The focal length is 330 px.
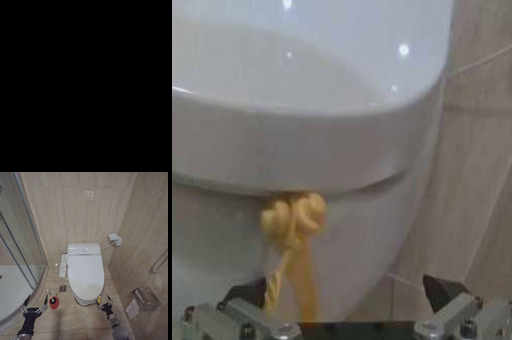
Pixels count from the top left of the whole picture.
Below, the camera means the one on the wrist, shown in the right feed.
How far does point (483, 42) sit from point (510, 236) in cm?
34.1

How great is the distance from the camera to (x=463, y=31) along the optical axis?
76.1 cm

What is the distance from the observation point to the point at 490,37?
0.75 m

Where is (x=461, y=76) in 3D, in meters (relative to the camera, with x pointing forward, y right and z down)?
(0.774, 0.278, -0.161)

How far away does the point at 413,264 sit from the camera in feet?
2.80

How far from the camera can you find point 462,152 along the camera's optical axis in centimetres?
78.3

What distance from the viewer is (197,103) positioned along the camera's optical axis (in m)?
0.16

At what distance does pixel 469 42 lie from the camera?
761 millimetres

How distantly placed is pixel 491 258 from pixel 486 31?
1.290 ft

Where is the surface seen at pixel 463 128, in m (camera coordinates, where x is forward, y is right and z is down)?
(0.778, 0.285, -0.074)

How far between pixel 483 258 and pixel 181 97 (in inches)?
30.71

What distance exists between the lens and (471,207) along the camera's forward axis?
0.79 metres

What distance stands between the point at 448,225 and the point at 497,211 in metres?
0.11

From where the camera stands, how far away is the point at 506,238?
775mm
